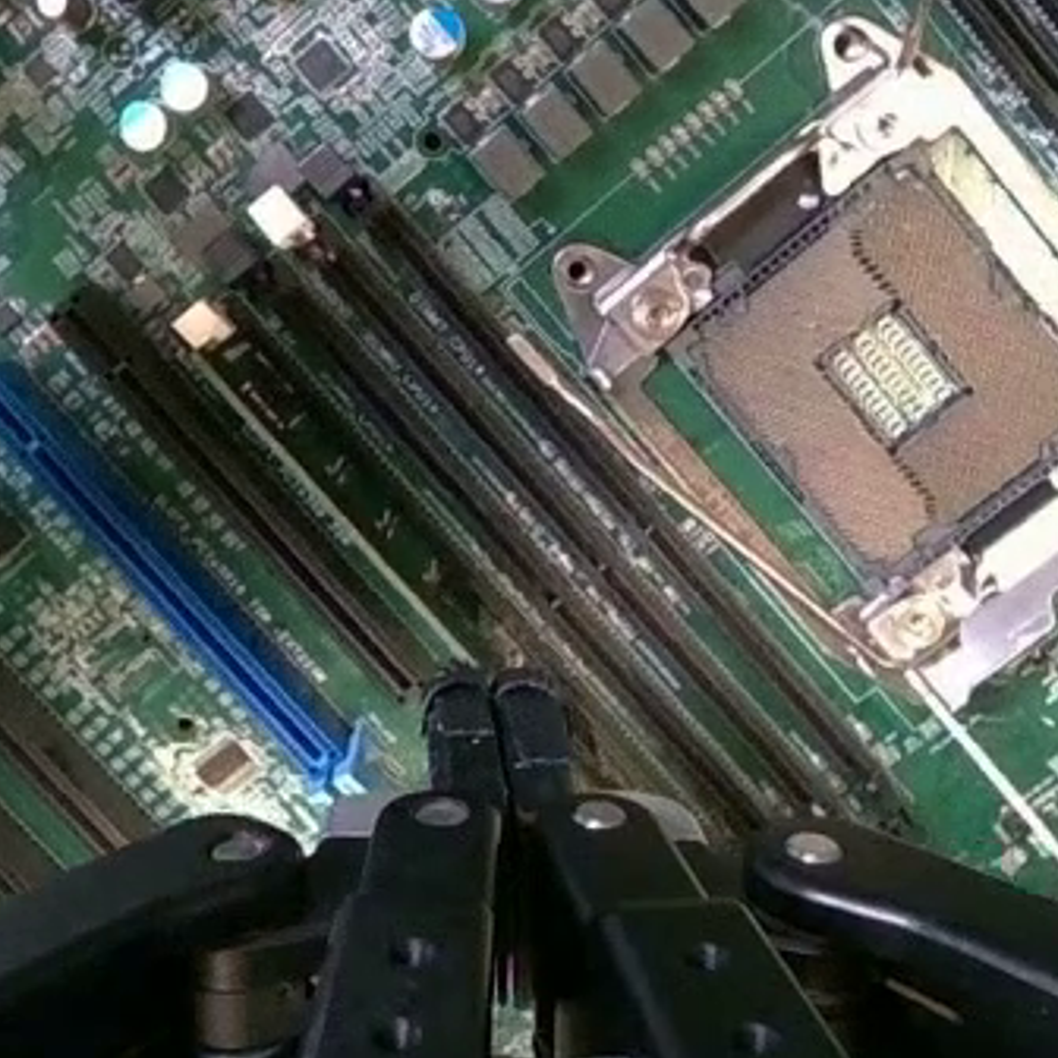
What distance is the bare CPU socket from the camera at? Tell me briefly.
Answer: The depth of the bare CPU socket is 206mm.
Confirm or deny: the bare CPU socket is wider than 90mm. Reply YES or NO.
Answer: NO
